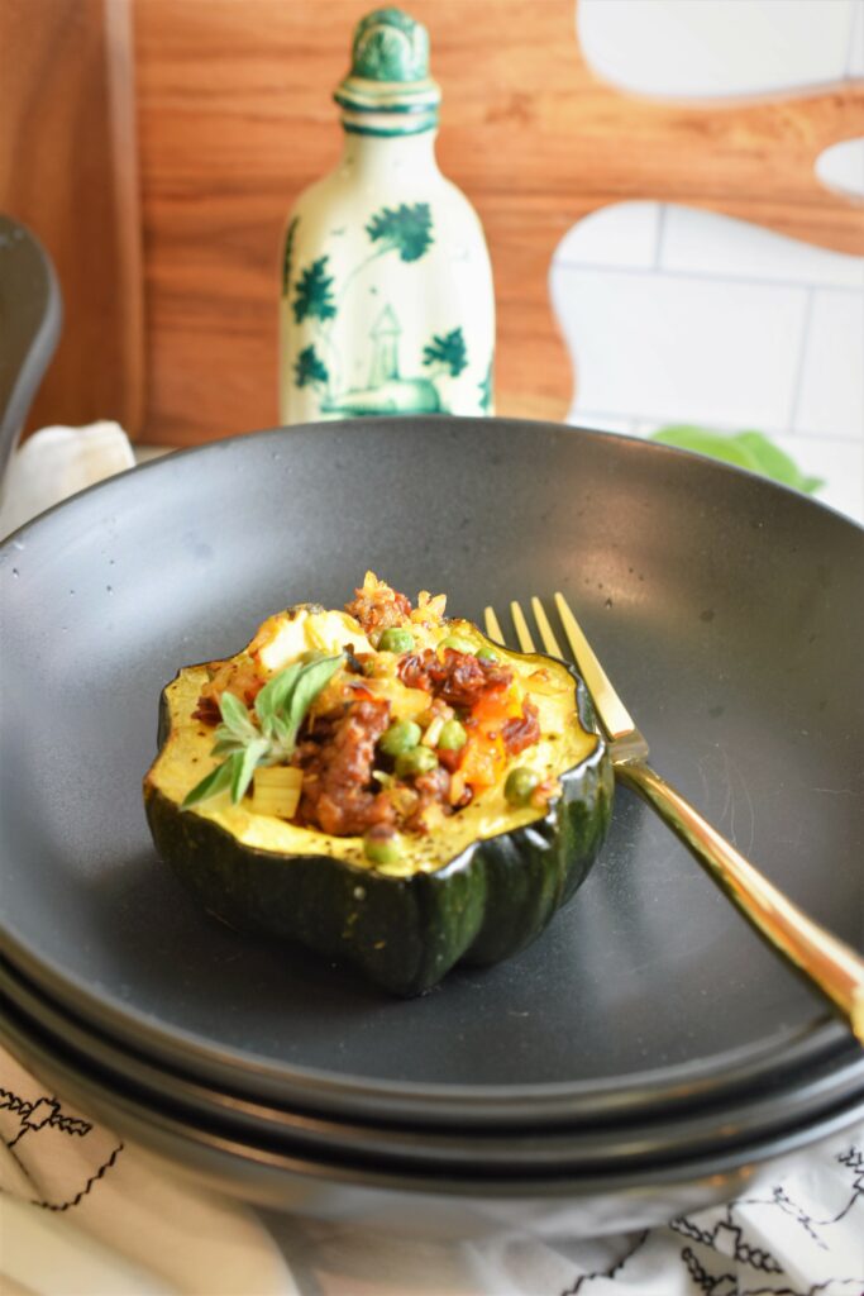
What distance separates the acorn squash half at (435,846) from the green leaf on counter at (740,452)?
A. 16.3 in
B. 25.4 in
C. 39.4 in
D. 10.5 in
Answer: A
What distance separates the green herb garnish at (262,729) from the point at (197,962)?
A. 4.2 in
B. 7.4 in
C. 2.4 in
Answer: C
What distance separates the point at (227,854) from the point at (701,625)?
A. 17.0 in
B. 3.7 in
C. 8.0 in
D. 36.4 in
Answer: C
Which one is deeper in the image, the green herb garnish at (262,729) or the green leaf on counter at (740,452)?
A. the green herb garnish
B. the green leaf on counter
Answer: B
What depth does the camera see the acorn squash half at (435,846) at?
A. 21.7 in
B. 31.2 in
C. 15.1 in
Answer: A
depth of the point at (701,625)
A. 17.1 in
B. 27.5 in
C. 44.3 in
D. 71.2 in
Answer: B
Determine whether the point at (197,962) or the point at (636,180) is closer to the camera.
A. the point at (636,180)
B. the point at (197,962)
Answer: B
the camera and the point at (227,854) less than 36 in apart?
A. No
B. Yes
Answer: B
